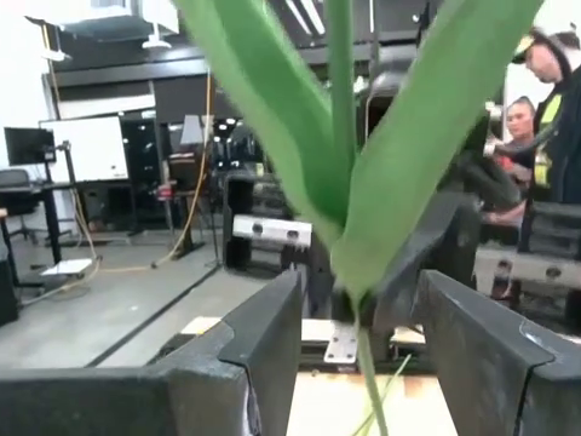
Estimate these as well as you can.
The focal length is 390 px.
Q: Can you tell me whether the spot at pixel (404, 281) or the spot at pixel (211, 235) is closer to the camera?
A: spot at pixel (404, 281)
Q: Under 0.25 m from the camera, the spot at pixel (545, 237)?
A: yes
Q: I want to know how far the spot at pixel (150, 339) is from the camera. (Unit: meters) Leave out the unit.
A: 2.74
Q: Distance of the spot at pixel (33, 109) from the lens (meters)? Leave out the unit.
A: 4.96
